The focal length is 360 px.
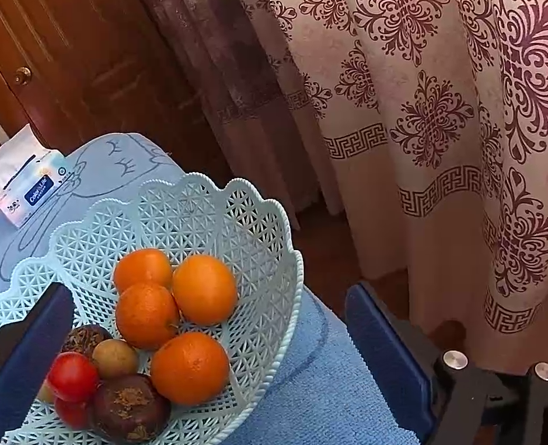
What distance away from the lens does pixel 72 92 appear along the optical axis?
1.157 m

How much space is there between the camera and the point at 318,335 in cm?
18.0

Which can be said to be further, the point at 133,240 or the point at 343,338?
the point at 133,240

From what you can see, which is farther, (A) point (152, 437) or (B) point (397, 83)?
(B) point (397, 83)

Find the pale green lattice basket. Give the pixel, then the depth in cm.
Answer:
[228,214], 23.2 cm

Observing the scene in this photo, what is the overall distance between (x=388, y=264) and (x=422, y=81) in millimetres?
571

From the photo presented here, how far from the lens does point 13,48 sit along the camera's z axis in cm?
97.3

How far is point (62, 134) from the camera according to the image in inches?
48.20

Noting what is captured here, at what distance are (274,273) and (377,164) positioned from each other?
58.3cm

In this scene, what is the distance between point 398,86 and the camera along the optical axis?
39.8 cm

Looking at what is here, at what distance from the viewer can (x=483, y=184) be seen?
40.7cm

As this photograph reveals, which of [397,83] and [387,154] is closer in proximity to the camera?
[397,83]

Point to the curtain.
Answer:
[502,98]

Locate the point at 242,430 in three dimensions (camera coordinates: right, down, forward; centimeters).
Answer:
(-1.0, 9.9, 15.0)

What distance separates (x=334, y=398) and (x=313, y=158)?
94.2 centimetres

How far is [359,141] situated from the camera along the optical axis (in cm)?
68.4

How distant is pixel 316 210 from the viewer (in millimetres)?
1207

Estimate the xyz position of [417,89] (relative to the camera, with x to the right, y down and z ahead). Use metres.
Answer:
(0.186, -0.158, 0.402)

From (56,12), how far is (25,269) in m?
1.260
